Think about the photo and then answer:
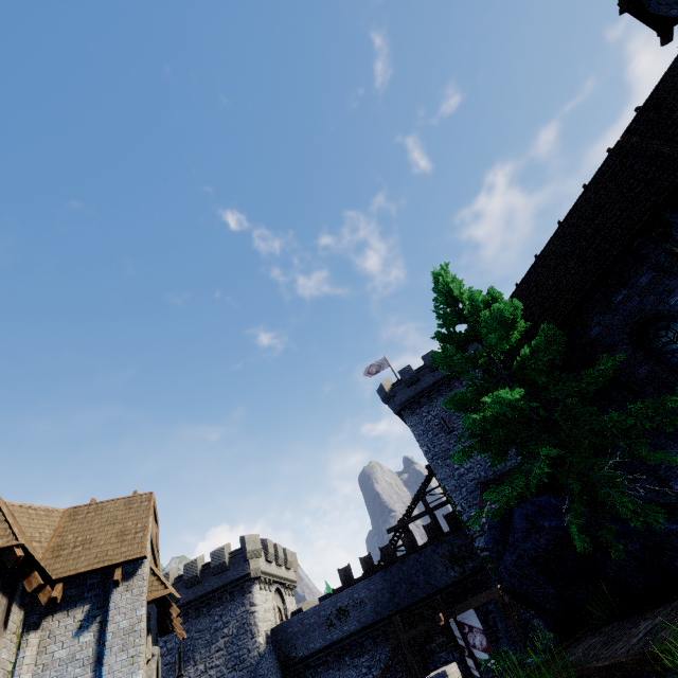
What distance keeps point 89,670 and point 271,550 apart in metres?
24.5

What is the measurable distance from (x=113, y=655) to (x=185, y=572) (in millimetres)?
23045

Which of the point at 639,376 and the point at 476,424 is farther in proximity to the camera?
the point at 639,376

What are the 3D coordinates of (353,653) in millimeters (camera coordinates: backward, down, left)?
(-24719, 22903, -1043)

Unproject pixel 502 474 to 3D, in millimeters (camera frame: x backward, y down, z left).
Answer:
(-24625, 9812, -11889)

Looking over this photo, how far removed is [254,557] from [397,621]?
13.1 meters

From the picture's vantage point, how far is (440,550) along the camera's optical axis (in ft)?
84.3

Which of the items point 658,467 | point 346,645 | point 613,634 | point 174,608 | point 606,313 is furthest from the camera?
point 346,645

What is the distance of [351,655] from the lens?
24.6m

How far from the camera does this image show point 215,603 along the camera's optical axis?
2784 centimetres

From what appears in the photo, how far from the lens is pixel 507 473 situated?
80.2 ft

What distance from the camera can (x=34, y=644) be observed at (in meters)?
9.48

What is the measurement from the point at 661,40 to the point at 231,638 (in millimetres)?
40857

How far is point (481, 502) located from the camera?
23.7 m

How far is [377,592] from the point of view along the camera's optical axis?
84.5 feet

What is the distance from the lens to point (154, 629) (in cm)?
1334

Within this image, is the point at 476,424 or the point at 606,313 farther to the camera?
the point at 606,313

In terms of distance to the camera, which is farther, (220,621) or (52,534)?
(220,621)

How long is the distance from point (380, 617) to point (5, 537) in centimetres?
2509

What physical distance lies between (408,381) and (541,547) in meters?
24.0

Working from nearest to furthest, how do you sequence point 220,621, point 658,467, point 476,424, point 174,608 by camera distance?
point 476,424
point 658,467
point 174,608
point 220,621

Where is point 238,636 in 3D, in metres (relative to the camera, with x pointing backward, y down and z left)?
(-26.09, 22.87, 7.71)

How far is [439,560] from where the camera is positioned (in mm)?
25359
